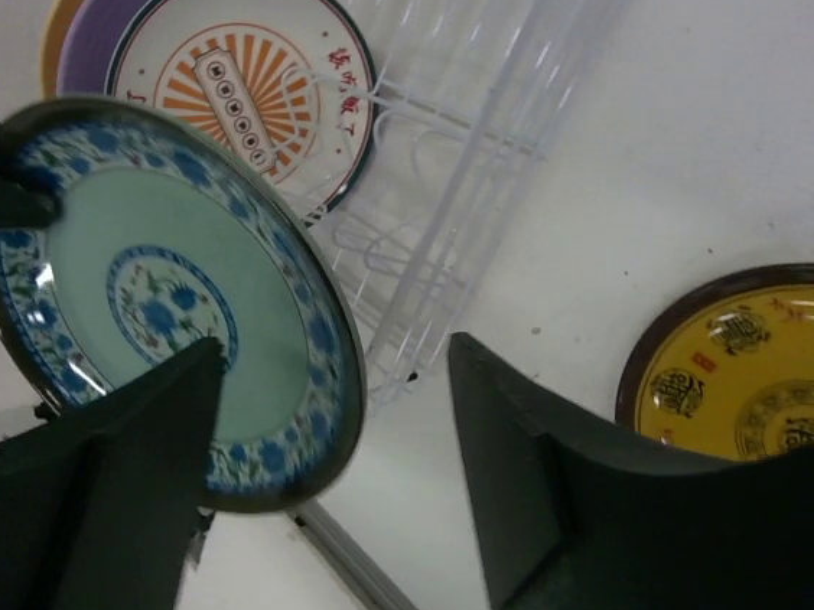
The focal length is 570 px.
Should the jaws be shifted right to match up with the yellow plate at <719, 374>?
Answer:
yes
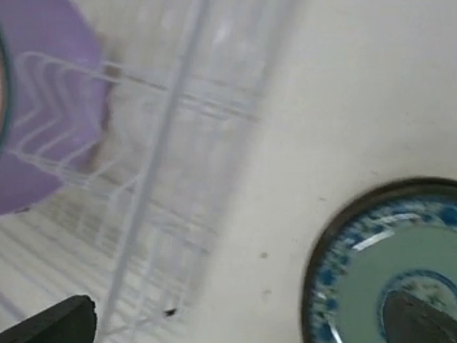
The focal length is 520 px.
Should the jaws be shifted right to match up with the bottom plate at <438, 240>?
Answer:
yes
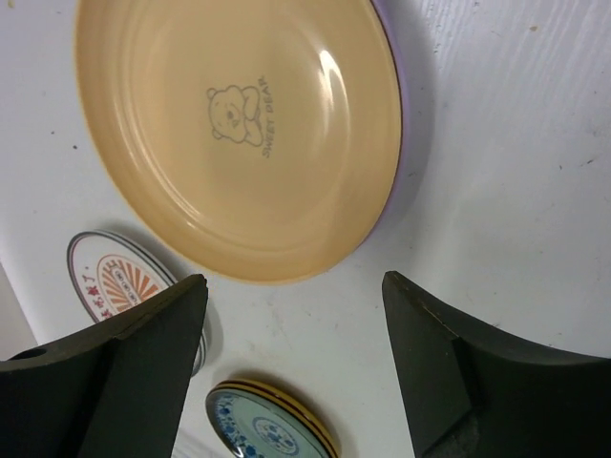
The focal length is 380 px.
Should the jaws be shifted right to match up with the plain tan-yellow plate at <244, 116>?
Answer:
no
